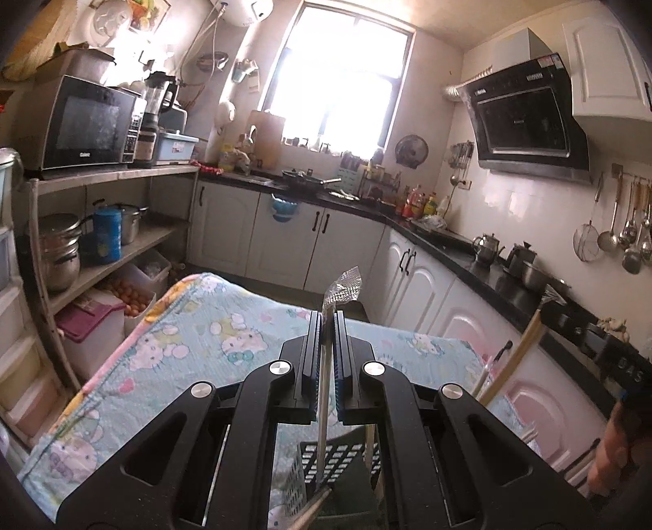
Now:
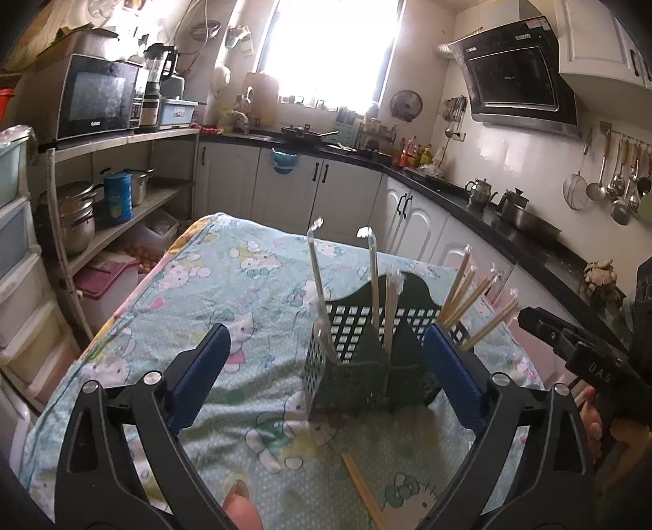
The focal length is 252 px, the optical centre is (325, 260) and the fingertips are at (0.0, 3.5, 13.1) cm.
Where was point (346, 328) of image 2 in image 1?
[330, 462]
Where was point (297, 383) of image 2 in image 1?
[277, 497]
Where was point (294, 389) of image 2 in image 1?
[273, 504]
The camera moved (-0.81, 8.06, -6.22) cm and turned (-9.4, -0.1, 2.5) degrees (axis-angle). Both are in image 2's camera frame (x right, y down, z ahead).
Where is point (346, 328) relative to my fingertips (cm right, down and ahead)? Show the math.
Same point in image 1: (330, 462)
Lens distortion: too large to triangulate
Depth ≈ 27.5 cm
Right of the camera ≈ 2.3 cm
Down from the camera ≈ 7.7 cm
From the fingertips = (right, down, depth) − fingertips = (2.3, 7.7, 27.5) − (0.0, 3.5, 13.1) = (2.3, 4.2, 14.4) cm
Between the fingers? no
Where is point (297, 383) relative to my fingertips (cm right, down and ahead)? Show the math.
Same point in image 1: (277, 497)
Lens distortion: too large to triangulate
Depth ≈ 28.5 cm
Right of the camera ≈ -3.5 cm
Down from the camera ≈ 15.4 cm
From the fingertips = (right, down, depth) − fingertips = (-3.5, 15.4, 28.5) − (0.0, 3.5, 13.1) = (-3.5, 11.9, 15.4) cm
Between the fingers? no
